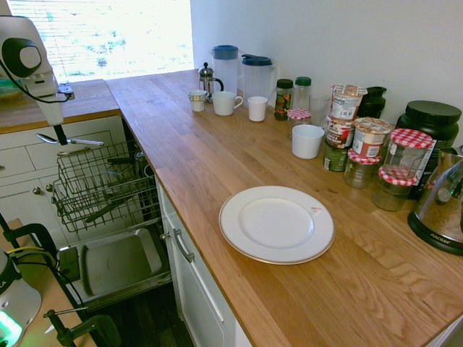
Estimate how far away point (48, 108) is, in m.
0.73
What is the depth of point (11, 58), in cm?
61.6
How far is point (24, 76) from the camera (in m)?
0.66
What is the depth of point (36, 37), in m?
0.70
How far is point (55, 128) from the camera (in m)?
0.83
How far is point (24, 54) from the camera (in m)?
0.64
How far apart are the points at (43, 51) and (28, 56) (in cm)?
8.3
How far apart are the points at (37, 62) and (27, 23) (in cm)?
9.6
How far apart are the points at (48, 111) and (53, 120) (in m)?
0.03
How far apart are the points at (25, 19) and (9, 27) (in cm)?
4.9
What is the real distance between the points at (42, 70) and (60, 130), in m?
0.18
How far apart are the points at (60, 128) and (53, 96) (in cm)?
13.4
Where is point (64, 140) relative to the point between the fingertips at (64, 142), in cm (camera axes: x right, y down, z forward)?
0.8, -0.4, -0.9
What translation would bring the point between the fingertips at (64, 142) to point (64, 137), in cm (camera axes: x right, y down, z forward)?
1.1, -1.2, -1.5
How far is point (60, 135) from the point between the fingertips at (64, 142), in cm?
3.2
